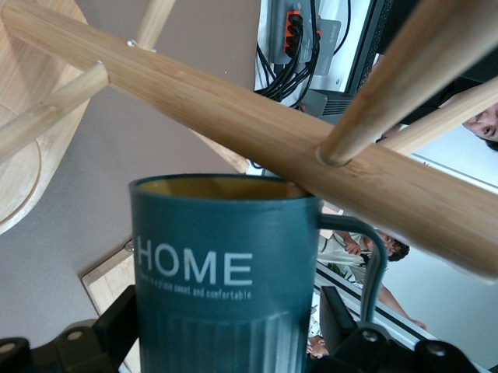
**Question:** In the gripper's own frame, where vertically is the cup at (226, 264) compared with the gripper's line of pointing? A rough figure will do.
**Answer:** Up by 4 cm

